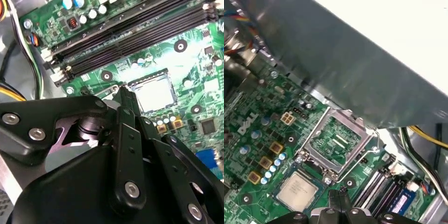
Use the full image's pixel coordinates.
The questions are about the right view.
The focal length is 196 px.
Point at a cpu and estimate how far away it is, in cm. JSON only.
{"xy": [296, 190], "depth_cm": 19.4}
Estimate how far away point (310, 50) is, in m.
0.115
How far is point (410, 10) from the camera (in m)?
0.066
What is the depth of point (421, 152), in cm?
21.5
